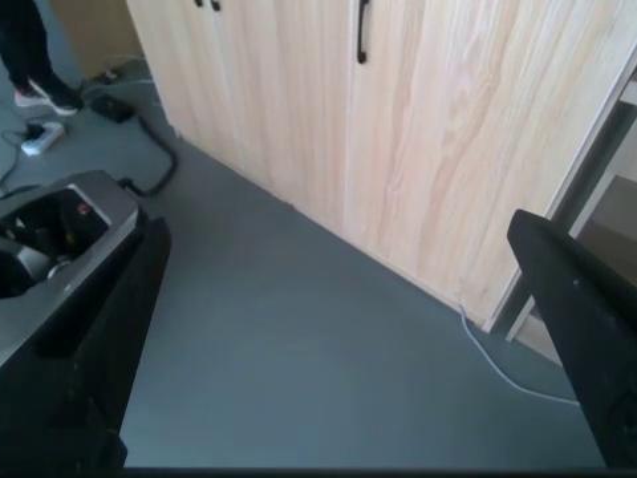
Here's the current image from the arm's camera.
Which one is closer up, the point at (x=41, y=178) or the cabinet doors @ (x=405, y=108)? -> cabinet doors @ (x=405, y=108)
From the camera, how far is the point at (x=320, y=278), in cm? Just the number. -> 112.5
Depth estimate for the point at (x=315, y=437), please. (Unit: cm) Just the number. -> 90.4
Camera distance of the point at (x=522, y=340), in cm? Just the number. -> 102.1
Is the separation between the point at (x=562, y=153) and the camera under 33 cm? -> no
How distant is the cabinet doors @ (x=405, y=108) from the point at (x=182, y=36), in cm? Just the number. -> 63.2
